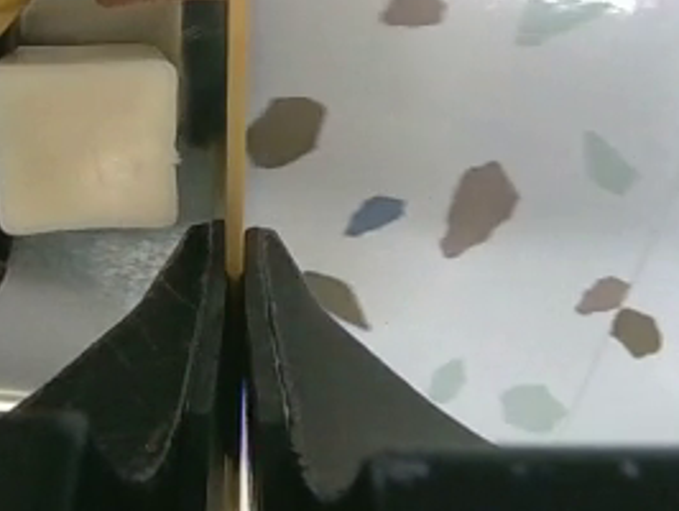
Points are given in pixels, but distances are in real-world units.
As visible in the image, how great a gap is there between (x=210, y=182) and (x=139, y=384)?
0.290 feet

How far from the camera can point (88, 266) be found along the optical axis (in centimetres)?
18.0

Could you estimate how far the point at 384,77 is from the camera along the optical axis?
0.555ft

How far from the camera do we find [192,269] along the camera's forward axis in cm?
12.4

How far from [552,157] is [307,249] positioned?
0.155 feet

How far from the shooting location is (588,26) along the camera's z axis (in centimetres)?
16.8

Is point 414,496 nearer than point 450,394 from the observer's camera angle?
Yes

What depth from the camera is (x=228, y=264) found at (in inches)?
4.97

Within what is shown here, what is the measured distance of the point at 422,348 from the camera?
8.08 inches

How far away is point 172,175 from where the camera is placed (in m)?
0.14

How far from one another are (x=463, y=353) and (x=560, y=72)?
62 millimetres

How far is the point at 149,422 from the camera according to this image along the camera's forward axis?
0.260 ft

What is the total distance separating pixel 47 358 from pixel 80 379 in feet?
0.35

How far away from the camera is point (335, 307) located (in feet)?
0.65

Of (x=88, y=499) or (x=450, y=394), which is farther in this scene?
(x=450, y=394)

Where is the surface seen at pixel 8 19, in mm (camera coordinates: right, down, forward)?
(-46, -32, 133)

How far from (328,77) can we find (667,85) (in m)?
0.06

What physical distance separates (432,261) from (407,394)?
105 mm

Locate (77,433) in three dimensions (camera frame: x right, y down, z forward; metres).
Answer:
(-0.009, 0.006, 0.036)

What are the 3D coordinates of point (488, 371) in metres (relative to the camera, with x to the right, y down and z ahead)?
(0.030, 0.023, 0.210)
